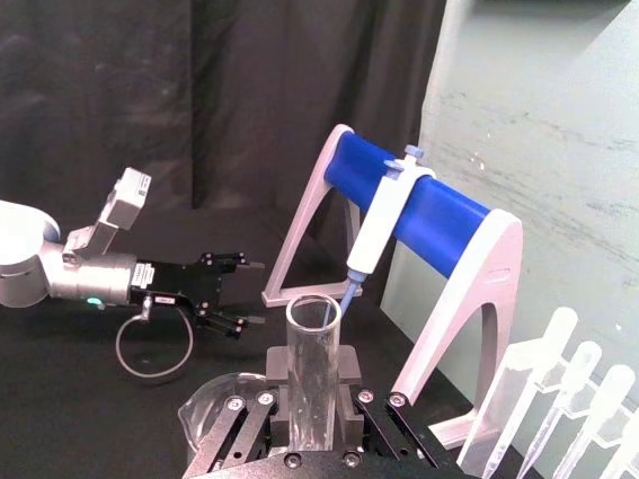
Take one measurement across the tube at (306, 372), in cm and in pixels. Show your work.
True span ~ 1.6 cm
Edge pixels: (287, 372), (337, 372)
Span in pixels = 337 - 287 = 50 px
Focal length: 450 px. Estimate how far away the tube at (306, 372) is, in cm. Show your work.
Distance = focal length * true span / span in pixels = 450 * 1.6 / 50 = 14.4 cm
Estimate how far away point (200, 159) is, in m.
0.902
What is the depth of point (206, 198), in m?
0.952
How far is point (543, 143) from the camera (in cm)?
72.6
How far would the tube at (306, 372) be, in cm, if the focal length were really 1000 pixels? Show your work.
Distance = focal length * true span / span in pixels = 1000 * 1.6 / 50 = 32.0 cm
